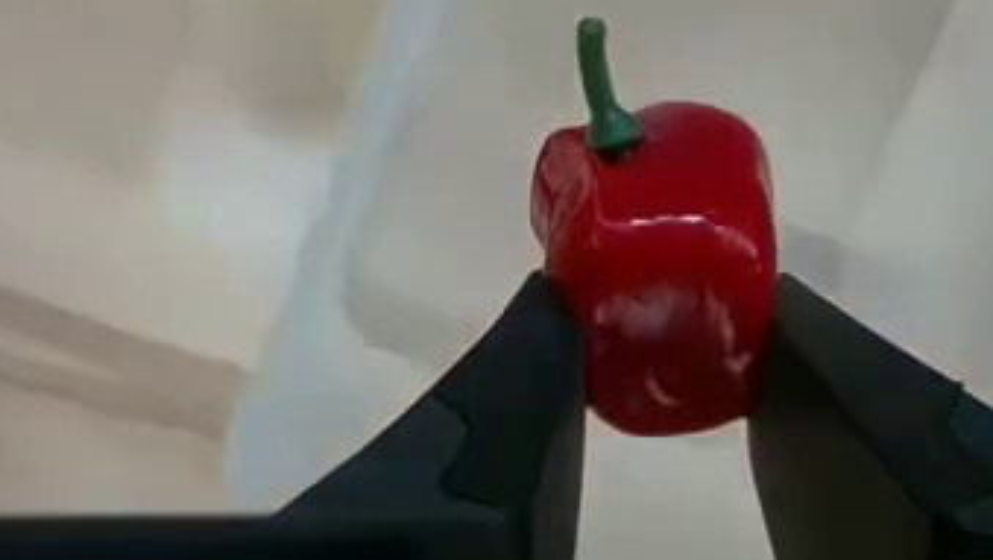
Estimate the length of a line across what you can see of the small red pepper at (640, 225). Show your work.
Actual span ≈ 2.4 cm
Endpoints: (538, 233), (772, 217)
Apparent span = √((772 - 538)² + (233 - 217)²) = 235 px
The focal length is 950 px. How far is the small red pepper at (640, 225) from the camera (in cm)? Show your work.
Depth = focal length · actual span / apparent span = 950 · 2.4 / 235 = 9.7 cm
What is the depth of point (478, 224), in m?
0.215
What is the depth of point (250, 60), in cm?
20.1
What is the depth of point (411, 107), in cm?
20.8
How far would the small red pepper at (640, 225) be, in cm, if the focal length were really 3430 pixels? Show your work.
Depth = focal length · actual span / apparent span = 3430 · 2.4 / 235 = 35.0 cm
